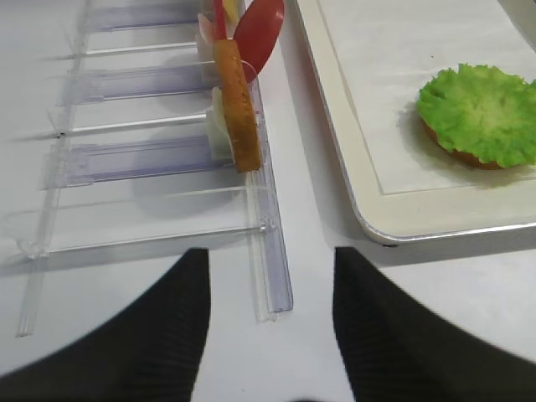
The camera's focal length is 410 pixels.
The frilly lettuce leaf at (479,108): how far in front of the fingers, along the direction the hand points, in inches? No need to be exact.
Close to 10 inches.

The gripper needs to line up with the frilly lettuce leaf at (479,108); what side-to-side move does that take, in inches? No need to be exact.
My estimate is 7 inches right.

